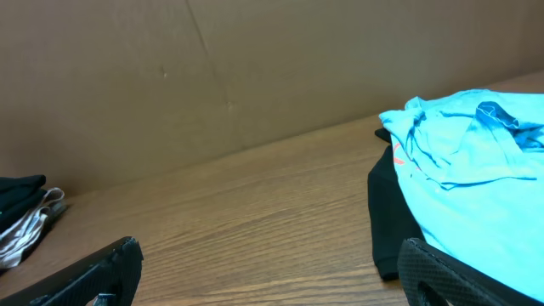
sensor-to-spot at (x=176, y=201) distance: 54.2 cm
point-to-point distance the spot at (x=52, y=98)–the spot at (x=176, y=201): 36.1 cm
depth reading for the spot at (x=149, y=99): 59.4 cm
